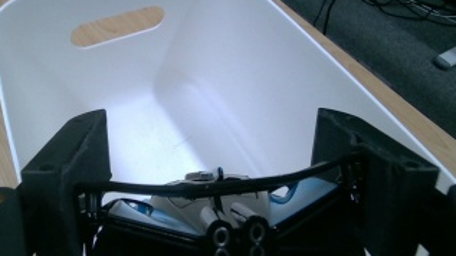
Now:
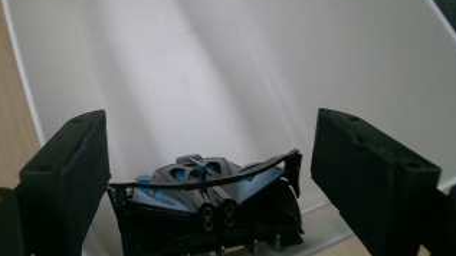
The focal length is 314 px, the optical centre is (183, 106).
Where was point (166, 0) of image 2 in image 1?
[158, 119]
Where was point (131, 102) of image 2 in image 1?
hidden
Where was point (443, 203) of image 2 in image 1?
on the gripper
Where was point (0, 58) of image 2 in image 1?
hidden
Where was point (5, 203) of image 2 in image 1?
on the gripper
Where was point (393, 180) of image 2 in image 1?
on the gripper
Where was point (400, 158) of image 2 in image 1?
on the gripper
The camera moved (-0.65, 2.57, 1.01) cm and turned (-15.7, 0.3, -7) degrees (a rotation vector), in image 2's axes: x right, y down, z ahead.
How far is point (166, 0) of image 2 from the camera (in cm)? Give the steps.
In image 1: (158, 119)
Lens distortion: small
Without the rotation = (158, 119) rotated by (15.7, -0.3, 7) degrees = (160, 28)
Parallax in y = 28 - 0 = 28 px
Pixels from centre = 28 - 106 = -78 px
Depth = (focal length × move down - pixels from centre × move ahead) / parallax = (314 × 2.57 - (-78) × 1.01) / 28 = (806.98 - (-78.78)) / 28 = 885.76 / 28 = 31.6 cm
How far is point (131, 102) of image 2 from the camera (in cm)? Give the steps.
In image 1: hidden, so can't triangulate
Depth by eye ≈ 26.9 cm
